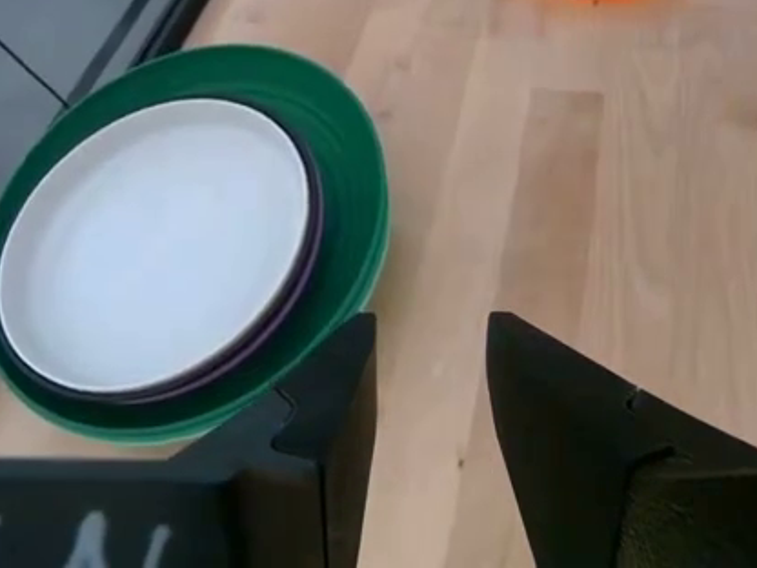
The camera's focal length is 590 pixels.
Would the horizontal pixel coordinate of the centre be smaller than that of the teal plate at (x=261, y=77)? no
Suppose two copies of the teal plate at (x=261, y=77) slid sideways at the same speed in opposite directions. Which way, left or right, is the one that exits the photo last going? right
